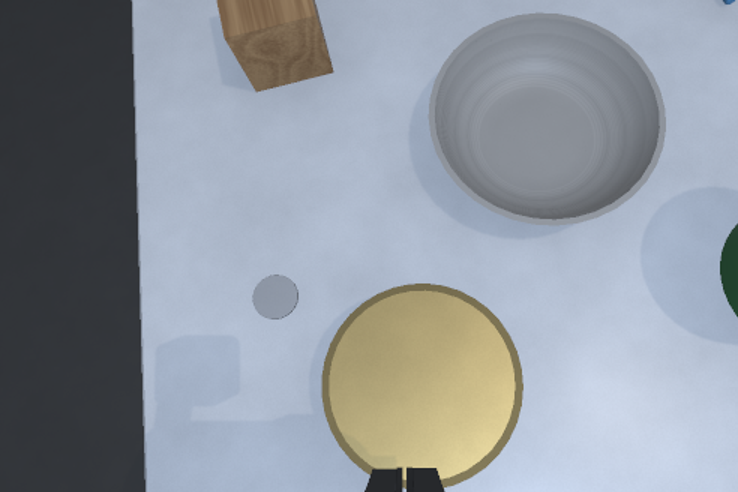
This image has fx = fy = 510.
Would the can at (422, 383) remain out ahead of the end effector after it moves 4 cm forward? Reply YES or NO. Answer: YES
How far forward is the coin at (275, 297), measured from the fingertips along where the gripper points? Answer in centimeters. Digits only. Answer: 14.6
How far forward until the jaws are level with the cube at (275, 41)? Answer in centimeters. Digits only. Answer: 15.6
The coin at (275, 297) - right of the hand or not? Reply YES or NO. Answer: NO
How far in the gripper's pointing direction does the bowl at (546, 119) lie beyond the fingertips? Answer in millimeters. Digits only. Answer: 169
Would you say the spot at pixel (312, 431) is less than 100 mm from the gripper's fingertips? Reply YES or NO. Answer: NO
